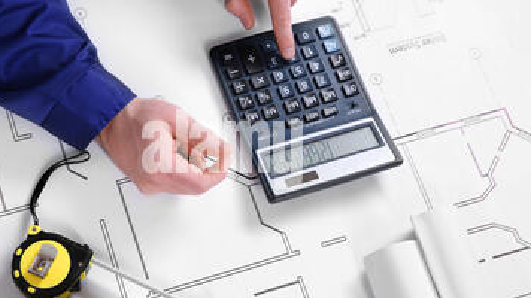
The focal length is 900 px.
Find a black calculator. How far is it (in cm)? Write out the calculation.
Pixel: (303, 111)
Edge pixels: (243, 39), (358, 176)
Span in the image = √((358 - 243)² + (176 - 39)²) = 179 px
Physical span ≈ 21.0 cm
Distance from the camera = focal length · physical span / span in the image = 900 · 21.0 / 179 = 105.6 cm
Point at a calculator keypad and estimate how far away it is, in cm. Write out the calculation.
Pixel: (293, 78)
Edge pixels: (222, 73), (358, 81)
Span in the image = √((358 - 222)² + (81 - 73)²) = 136 px
Physical span ≈ 16.1 cm
Distance from the camera = focal length · physical span / span in the image = 900 · 16.1 / 136 = 106.5 cm
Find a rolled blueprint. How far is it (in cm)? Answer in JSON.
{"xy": [464, 294], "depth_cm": 97.2}
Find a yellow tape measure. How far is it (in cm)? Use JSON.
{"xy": [64, 260], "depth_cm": 97.1}
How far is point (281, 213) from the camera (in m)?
1.043
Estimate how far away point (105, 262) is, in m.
1.000
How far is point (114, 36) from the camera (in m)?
1.081
